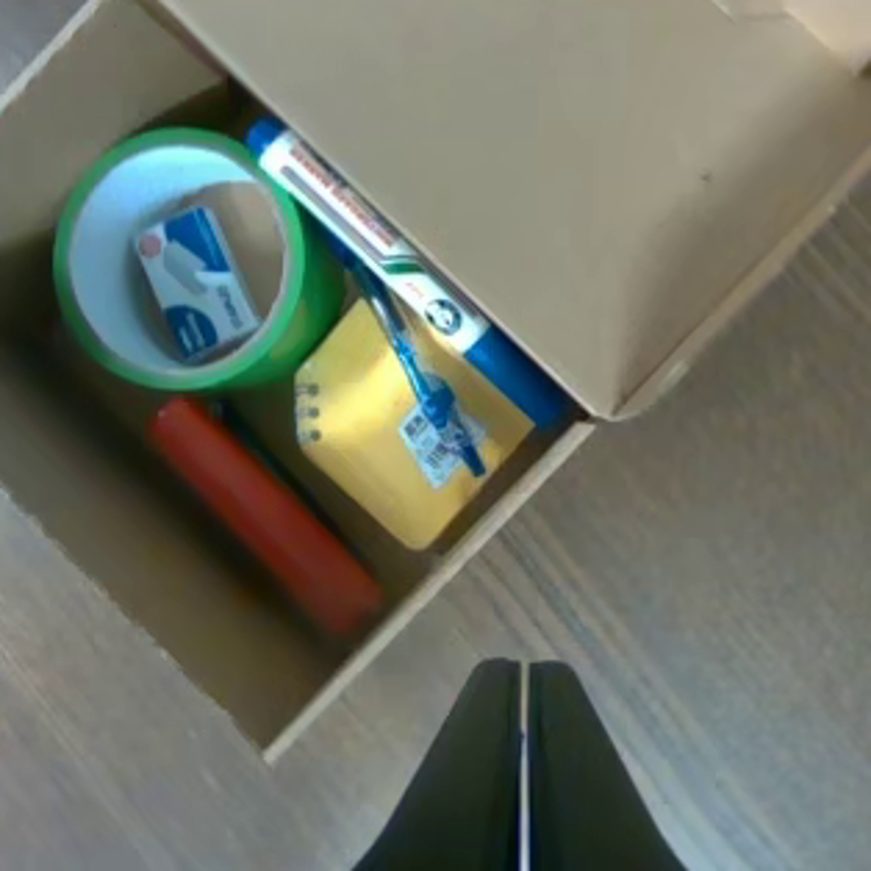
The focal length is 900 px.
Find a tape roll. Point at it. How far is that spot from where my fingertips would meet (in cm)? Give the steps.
Where the fingertips would meet: pixel (528, 699), depth ≈ 9.5 cm
Tape roll: pixel (165, 165), depth ≈ 32.2 cm
Ahead = object depth − fingertip depth = 32.2 − 9.5 = 22.7 cm
Right of the fingertips ≈ -13.1 cm
Down from the fingertips ≈ -10.8 cm
Total distance = √(ahead² + right² + down²) = √(22.7² + (-13.1)² + (-10.8)²) = 28.3 cm
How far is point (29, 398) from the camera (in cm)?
31.6
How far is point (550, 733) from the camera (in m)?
0.07
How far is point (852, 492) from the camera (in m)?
0.34
